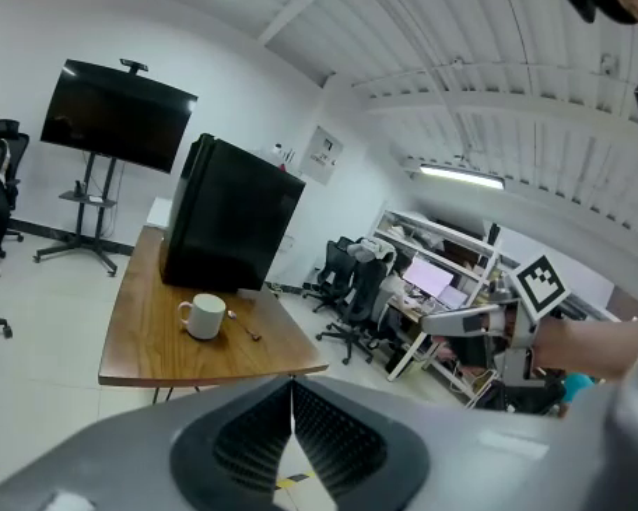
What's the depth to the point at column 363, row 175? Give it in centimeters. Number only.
310.3
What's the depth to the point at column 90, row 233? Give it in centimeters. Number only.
136.4
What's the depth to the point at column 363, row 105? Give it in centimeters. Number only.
263.6
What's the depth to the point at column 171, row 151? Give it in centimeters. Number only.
140.9
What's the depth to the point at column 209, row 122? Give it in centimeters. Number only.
172.4
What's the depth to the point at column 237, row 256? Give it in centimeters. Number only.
69.7
